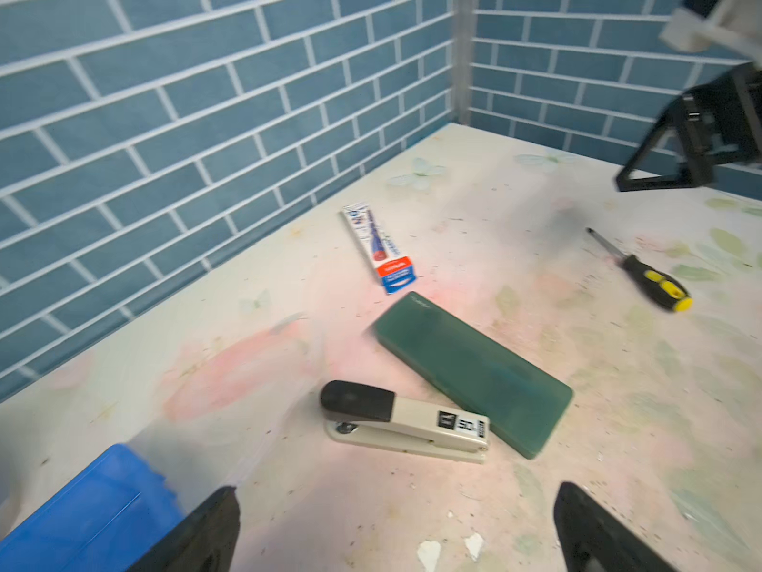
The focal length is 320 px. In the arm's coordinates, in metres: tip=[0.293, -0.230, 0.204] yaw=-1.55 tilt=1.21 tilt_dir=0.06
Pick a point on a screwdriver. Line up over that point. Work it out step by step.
Screwdriver: pixel (658, 284)
Where the gripper would land: (423, 559)
Gap right in the image ~ 0.274 m
Gap up in the image ~ 0.224 m
Image right, in the arm's axes = (cos(yaw), sin(yaw)) = (cos(-1.55), sin(-1.55)) = (0.021, -1.000)
Image up, in the arm's axes = (-sin(yaw), cos(yaw)) = (1.000, 0.021)
Move = gap right * image right + gap up * image up = 0.274 * (0.021, -1.000) + 0.224 * (1.000, 0.021) = (0.230, -0.269) m
Goal = tip + move = (0.293, -0.230) + (0.230, -0.269) = (0.523, -0.499) m
Distance to move = sqrt(0.230**2 + (-0.269)**2) = 0.354 m
Already lined up (within 0.02 m)? 0.354 >= 0.02, so no
